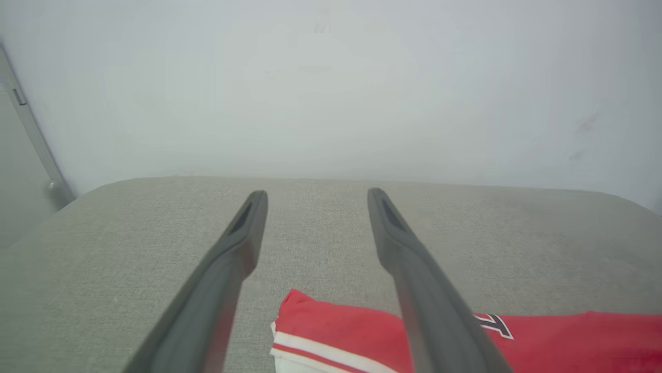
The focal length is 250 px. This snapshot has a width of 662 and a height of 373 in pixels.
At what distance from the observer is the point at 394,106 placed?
1.934 feet

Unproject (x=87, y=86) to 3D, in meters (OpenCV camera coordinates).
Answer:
(-0.537, -0.202, 0.543)

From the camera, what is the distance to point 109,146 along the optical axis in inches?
24.21

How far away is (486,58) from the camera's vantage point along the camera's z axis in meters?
0.55

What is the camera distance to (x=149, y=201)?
38.7 centimetres

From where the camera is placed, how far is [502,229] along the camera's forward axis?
14.18 inches

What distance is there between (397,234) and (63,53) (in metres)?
0.78

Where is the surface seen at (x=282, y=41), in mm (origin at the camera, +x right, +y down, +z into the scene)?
(-95, -278, 514)

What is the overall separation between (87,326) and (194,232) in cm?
13.3

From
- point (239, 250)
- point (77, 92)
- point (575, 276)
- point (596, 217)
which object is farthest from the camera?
point (77, 92)

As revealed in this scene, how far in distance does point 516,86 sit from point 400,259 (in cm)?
70.3

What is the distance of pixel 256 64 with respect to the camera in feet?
1.75

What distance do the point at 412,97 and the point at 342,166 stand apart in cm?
23.5

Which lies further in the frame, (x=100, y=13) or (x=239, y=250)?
(x=100, y=13)

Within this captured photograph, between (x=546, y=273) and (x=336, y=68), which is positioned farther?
(x=336, y=68)

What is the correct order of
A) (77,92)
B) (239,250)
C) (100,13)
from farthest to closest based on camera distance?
(77,92), (100,13), (239,250)

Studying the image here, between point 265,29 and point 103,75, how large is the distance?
373mm

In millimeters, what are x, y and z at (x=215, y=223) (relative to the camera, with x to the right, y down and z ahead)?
(-153, 62, 342)

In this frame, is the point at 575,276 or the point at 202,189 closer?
the point at 575,276

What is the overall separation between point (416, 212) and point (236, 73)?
458mm

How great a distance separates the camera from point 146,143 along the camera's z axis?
61.4 cm

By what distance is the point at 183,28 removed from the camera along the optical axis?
0.50 metres

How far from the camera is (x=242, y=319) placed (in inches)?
8.92
